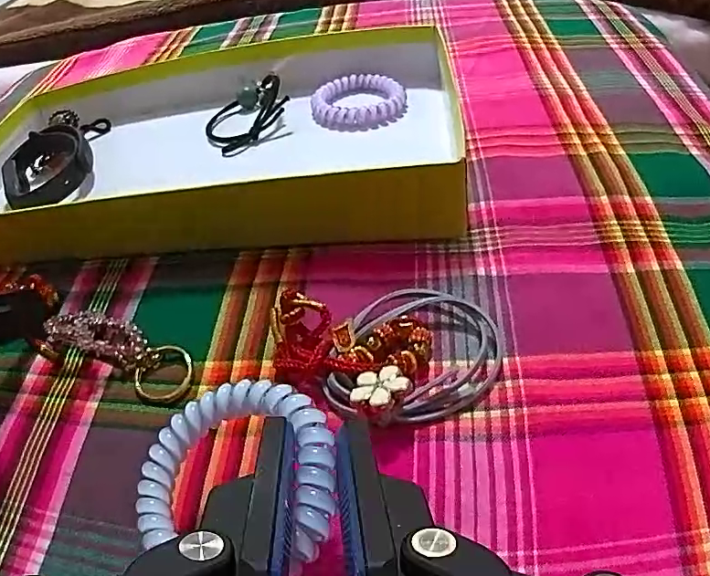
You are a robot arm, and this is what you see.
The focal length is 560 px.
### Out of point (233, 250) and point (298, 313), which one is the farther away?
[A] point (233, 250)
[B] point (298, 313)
A

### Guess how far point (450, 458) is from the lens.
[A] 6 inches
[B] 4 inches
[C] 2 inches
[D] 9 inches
A

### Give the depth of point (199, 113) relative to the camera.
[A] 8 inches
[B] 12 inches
B

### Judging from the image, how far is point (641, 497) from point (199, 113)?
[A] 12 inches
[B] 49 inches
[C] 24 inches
A

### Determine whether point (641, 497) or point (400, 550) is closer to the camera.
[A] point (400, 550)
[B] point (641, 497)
A

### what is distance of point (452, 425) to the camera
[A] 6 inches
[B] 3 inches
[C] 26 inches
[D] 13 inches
A

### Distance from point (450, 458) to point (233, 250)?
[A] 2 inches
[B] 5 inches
B

